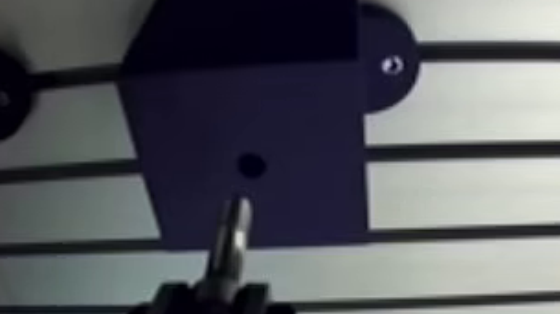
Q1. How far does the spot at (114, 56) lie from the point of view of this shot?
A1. Approximately 28.8cm.

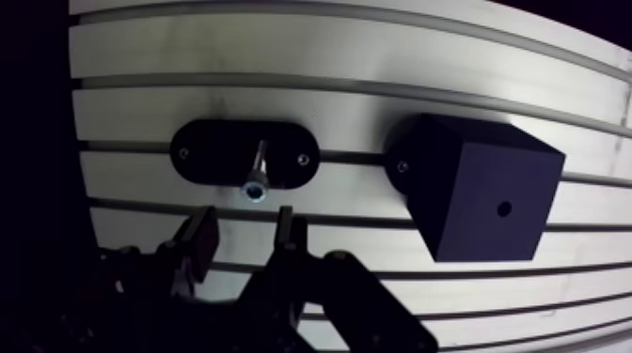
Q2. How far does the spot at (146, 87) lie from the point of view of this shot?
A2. Approximately 22.9cm.

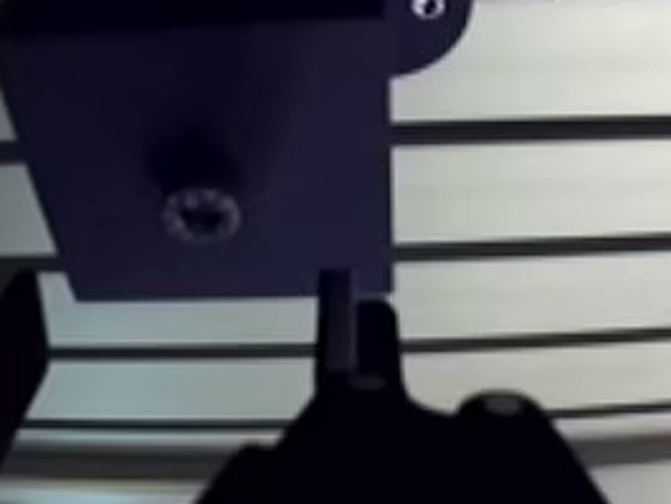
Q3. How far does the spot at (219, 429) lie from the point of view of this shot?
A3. Approximately 39.2cm.

